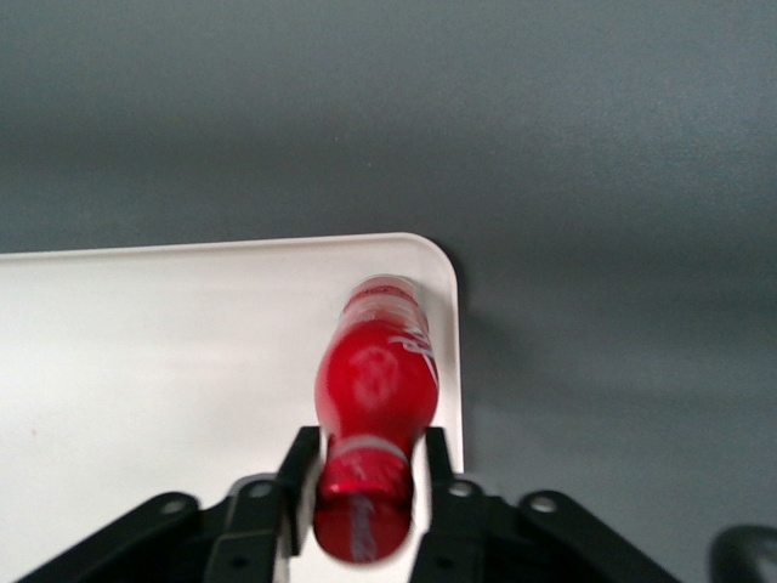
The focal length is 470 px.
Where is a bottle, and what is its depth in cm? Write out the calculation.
Position in the image: (376, 379)
Edge pixels: (319, 419), (431, 420)
Apparent size = sqrt((431 - 319)^2 + (420 - 419)^2) = 112 px
Physical size: about 3.8 cm
Distance = focal length * physical size / apparent size = 470 * 3.8 / 112 = 15.9 cm
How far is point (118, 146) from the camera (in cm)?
30.0
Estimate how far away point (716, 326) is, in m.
0.280
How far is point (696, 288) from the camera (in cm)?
27.9
